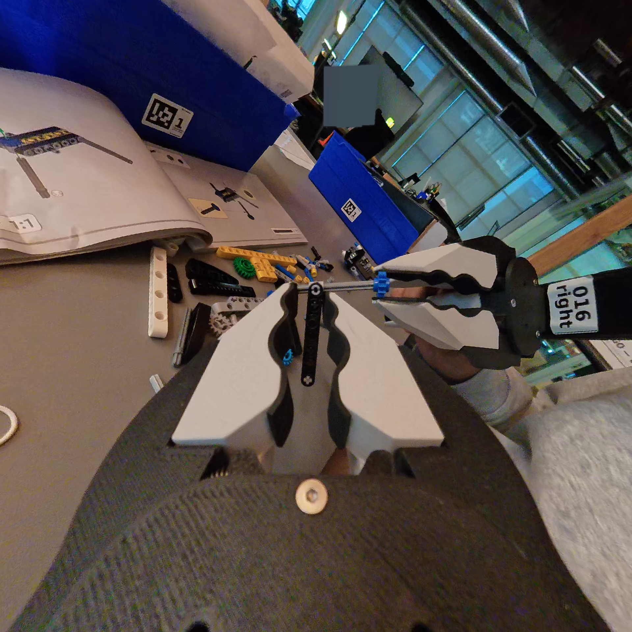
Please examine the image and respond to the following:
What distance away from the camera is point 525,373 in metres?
3.572

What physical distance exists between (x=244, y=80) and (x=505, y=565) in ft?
1.156

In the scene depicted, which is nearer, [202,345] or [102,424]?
[102,424]

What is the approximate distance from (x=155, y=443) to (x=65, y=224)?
0.481ft

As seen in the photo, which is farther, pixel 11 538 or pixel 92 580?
pixel 11 538

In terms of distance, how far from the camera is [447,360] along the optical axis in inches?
9.36

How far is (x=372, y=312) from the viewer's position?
1.310 ft

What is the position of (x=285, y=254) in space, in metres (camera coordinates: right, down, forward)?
(-0.037, -0.074, 0.322)

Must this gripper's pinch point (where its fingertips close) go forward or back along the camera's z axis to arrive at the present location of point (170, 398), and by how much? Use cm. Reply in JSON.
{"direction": "back", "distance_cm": 7.9}

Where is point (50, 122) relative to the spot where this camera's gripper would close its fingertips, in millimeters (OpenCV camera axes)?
(-159, -102, 7)

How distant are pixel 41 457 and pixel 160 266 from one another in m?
0.114

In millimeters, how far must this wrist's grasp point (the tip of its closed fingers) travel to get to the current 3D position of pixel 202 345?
75

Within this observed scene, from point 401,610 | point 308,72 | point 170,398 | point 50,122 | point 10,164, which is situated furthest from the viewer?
point 308,72

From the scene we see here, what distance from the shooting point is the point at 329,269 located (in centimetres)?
37.0

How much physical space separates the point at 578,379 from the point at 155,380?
15.97 inches

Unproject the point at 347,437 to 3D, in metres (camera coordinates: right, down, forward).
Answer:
(0.009, 0.034, 0.073)

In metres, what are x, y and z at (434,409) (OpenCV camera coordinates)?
(0.032, 0.025, 0.072)

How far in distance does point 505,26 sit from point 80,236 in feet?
18.897

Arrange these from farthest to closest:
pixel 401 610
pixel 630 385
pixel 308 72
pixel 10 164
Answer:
pixel 308 72 > pixel 630 385 > pixel 10 164 > pixel 401 610

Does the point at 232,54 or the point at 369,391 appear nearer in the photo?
the point at 369,391

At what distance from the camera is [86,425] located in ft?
0.365

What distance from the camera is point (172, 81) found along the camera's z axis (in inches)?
8.78

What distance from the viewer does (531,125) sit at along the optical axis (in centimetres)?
456.6

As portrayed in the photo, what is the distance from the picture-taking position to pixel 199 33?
201 millimetres

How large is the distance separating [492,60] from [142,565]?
20.611ft

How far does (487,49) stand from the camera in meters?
3.998

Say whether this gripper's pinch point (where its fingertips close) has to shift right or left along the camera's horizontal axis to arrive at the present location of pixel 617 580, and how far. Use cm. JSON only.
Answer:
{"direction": "right", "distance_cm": 14.7}
